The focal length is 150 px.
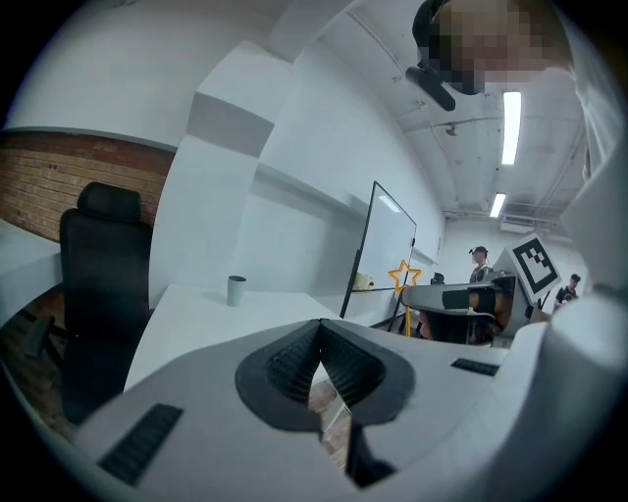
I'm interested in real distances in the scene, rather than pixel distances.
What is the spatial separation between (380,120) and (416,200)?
131.9cm

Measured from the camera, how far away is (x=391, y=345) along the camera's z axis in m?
0.067

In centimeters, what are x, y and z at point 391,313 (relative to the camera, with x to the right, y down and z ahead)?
(130.7, 108.3, 226.6)

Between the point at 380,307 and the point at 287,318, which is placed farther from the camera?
the point at 380,307

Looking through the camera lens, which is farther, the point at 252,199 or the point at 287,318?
the point at 252,199

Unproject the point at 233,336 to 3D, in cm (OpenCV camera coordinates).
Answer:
(-25.2, 26.8, 38.6)

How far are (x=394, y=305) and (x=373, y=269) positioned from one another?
165.2 cm

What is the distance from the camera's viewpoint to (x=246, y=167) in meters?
0.655

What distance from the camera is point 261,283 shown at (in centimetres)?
97.6

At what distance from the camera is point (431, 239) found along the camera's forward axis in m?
2.733

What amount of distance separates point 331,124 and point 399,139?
1332 millimetres

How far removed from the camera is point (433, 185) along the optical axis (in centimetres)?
264.1

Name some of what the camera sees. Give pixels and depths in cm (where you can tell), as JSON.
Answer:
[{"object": "cup", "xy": [235, 289], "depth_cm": 54.5}, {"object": "black office chair", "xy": [99, 285]}]

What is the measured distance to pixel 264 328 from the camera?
476 mm

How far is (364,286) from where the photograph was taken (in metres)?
0.982

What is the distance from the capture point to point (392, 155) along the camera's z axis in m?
1.465

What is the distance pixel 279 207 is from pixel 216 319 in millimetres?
761

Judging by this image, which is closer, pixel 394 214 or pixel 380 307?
pixel 394 214
